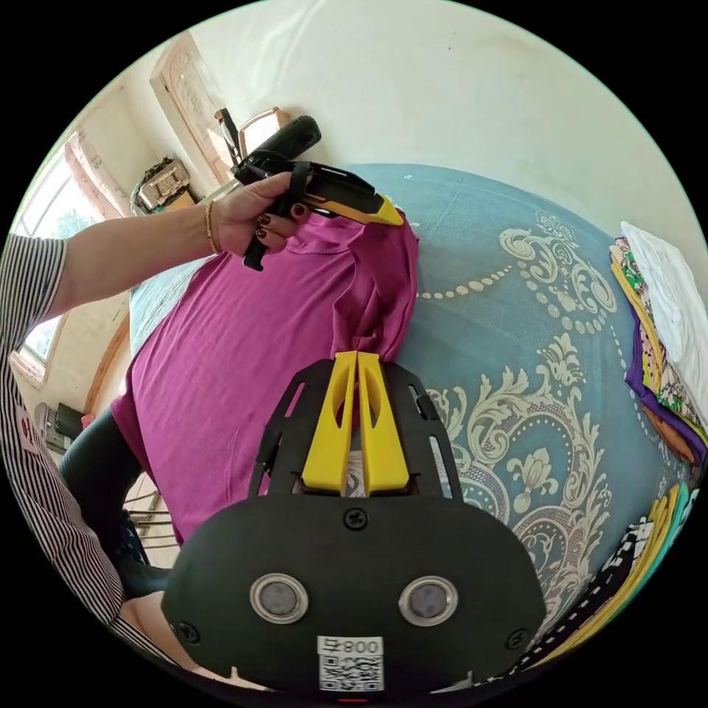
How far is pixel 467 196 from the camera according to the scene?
37.6cm

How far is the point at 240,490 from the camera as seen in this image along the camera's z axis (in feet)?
0.642

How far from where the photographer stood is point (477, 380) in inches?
8.08

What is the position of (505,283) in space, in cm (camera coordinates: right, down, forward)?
(22.7, -11.5, 25.3)

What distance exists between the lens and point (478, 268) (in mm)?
276

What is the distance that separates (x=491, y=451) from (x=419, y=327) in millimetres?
168

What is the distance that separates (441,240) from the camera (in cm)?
32.1

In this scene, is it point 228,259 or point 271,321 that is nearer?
point 271,321

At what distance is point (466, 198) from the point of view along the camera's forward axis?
0.373m

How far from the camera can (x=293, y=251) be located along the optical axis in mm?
391

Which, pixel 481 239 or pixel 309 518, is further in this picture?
pixel 481 239

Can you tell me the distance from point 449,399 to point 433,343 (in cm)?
7.1

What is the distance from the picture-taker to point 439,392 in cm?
21.1

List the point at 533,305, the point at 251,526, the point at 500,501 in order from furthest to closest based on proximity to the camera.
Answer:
1. the point at 533,305
2. the point at 500,501
3. the point at 251,526

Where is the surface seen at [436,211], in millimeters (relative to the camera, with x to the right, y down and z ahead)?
(177, -325, 365)

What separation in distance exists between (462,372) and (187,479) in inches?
15.90

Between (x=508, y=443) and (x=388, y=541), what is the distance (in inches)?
7.90

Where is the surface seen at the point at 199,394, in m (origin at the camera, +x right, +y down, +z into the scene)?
(-0.259, 0.057, 0.281)

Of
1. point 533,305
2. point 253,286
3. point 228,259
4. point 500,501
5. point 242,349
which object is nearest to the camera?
point 500,501

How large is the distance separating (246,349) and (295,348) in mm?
91

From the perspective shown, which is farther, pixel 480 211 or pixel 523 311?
pixel 480 211

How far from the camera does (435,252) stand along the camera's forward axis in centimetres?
31.0

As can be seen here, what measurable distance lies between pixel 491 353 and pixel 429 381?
0.278ft
